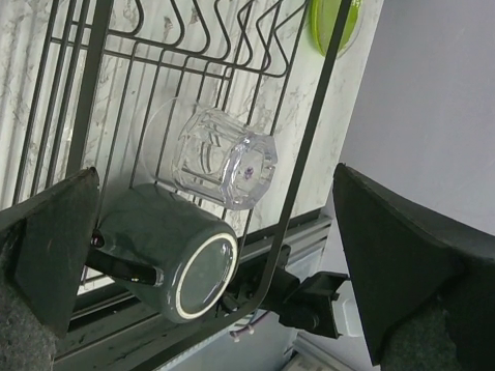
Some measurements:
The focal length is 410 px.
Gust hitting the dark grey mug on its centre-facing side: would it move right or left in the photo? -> left
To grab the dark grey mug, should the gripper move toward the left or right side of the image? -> left
